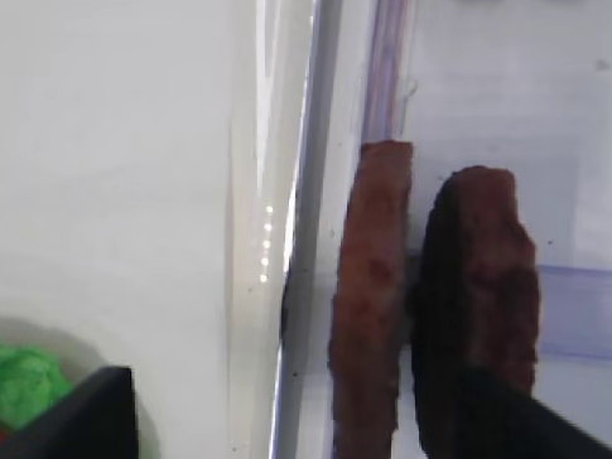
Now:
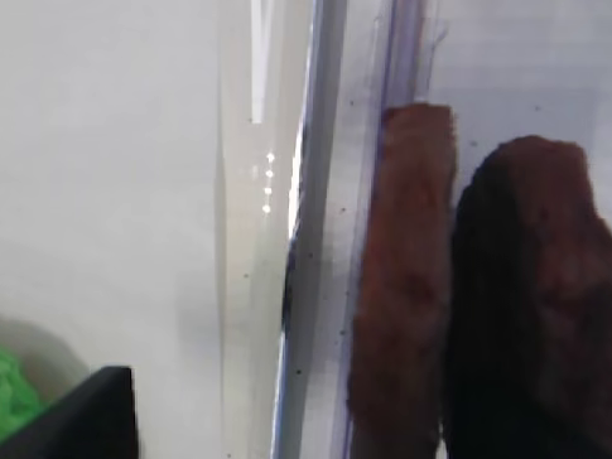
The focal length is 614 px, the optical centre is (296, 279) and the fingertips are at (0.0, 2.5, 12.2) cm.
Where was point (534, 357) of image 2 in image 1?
[467, 325]
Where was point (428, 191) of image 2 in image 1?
[388, 200]
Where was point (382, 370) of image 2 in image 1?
[353, 332]
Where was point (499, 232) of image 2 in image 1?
[448, 239]
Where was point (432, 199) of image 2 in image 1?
[391, 207]
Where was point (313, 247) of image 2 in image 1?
[307, 264]
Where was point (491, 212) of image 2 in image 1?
[444, 225]
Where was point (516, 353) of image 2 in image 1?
[457, 327]
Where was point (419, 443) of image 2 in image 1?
[381, 390]
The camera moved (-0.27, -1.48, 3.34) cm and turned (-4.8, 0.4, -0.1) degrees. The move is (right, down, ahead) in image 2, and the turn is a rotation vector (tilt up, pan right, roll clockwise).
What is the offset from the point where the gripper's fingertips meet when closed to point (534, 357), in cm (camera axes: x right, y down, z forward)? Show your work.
In image 1: (467, 325)
Lens distortion: small
Without the rotation = (467, 325) rotated by (4.8, -0.4, 0.1) degrees = (462, 274)
Disparity in y = 274 - 357 = -83 px
Pixels from centre = 274 - 279 = -5 px
Depth = (focal length · move down - pixels from centre · move ahead) / disparity = (614 · (-1.48) - (-5) · 3.34) / (-83) = (-908.72 - (-16.7)) / (-83) = -892.02 / (-83) = 10.7 cm
Right of the camera = (x - centre x) · depth / focal length = (534 - 296) · 10.7 / 614 = 4.1 cm
Down from the camera = (y - centre y) · depth / focal length = (357 - 279) · 10.7 / 614 = 1.4 cm
From the fingertips = (right, down, depth) - fingertips = (4.1, 1.4, 10.7) - (0.0, 2.5, 12.2) = (4.1, -1.1, -1.5) cm
Would the fingertips close on that exact spot? maybe
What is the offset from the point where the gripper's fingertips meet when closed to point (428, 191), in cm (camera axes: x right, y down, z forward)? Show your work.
In image 1: (388, 200)
Lens distortion: small
Without the rotation = (388, 200) rotated by (4.8, -0.4, 0.1) degrees = (385, 147)
Disparity in y = 147 - 191 = -44 px
Pixels from centre = 147 - 279 = -132 px
Depth = (focal length · move down - pixels from centre · move ahead) / disparity = (614 · (-1.48) - (-132) · 3.34) / (-44) = (-908.72 - (-440.88)) / (-44) = -467.84 / (-44) = 10.6 cm
Right of the camera = (x - centre x) · depth / focal length = (428 - 296) · 10.6 / 614 = 2.3 cm
Down from the camera = (y - centre y) · depth / focal length = (191 - 279) · 10.6 / 614 = -1.5 cm
From the fingertips = (right, down, depth) - fingertips = (2.3, -1.5, 10.6) - (0.0, 2.5, 12.2) = (2.3, -4.0, -1.6) cm
Would the fingertips close on that exact spot? no
